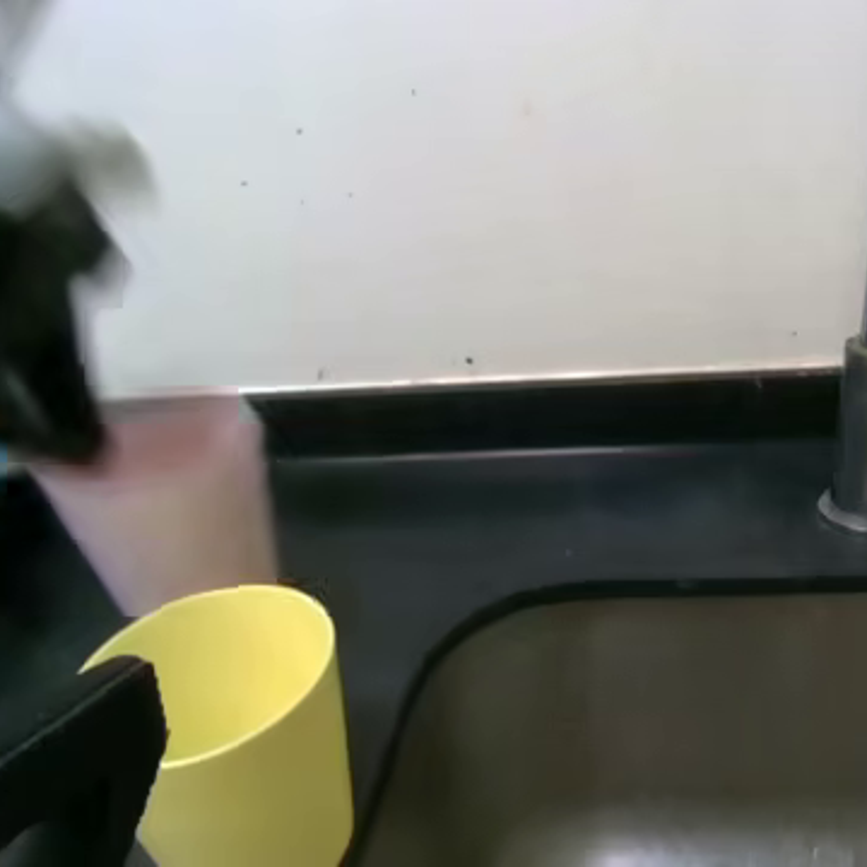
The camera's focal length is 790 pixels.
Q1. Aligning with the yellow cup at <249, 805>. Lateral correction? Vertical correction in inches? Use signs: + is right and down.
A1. -3.1, 4.2

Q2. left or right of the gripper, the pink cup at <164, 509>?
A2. left

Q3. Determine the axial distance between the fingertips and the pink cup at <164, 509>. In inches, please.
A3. 6.7

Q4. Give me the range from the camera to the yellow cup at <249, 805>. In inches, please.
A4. 8.2

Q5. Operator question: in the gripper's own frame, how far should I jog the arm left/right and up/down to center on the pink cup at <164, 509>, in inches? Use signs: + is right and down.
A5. -5.6, 3.2

